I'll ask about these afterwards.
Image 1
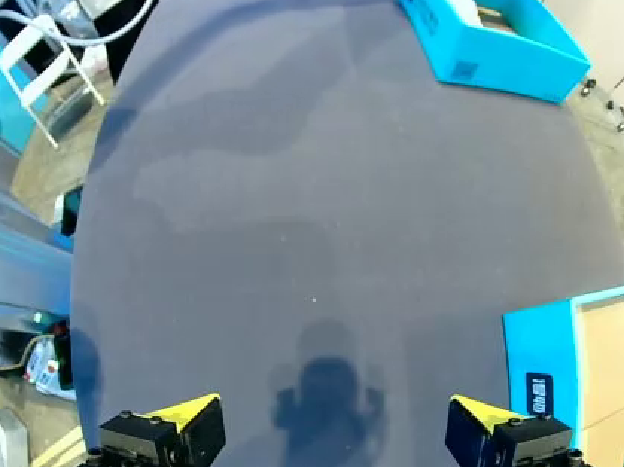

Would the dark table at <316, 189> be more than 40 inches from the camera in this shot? no
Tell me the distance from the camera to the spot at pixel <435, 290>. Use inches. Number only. 14.5
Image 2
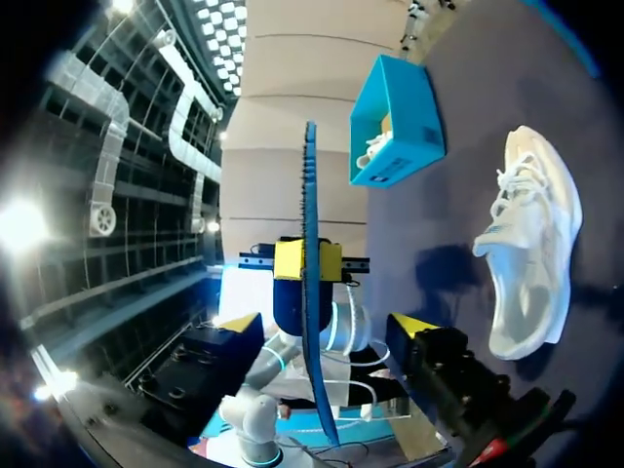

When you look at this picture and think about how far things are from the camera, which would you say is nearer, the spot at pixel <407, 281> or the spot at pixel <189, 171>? spot at pixel <407, 281>
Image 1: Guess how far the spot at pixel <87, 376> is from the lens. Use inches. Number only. 13.8
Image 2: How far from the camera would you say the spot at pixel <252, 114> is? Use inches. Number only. 68.1
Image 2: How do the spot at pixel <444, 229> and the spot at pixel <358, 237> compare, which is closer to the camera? spot at pixel <444, 229>
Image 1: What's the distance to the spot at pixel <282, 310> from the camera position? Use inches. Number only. 14.6
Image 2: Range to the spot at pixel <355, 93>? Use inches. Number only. 73.4
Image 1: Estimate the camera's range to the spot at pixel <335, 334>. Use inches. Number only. 14.1
